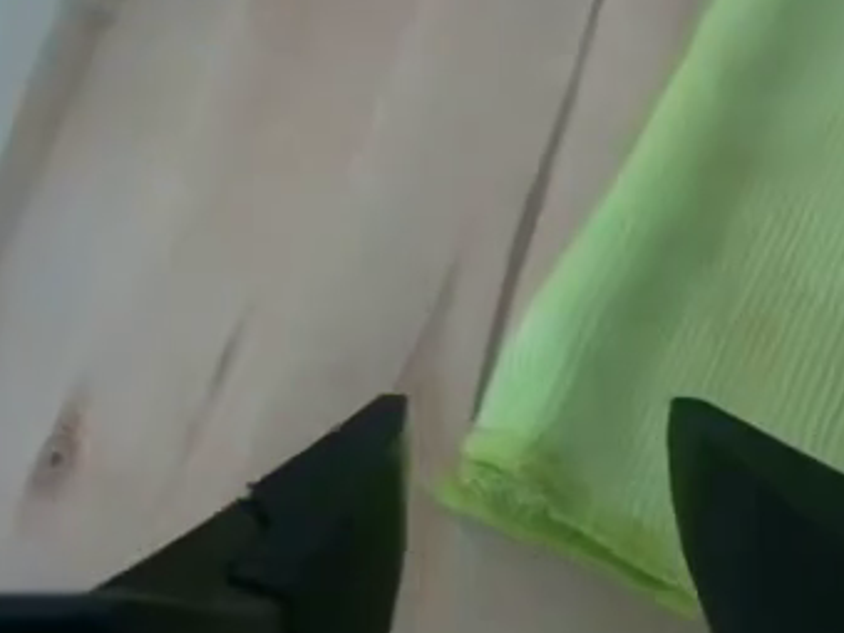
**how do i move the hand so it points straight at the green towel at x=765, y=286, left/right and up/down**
4.6 centimetres to the right, then 0.5 centimetres up.

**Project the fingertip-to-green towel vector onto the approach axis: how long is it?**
Roughly 4.5 centimetres.

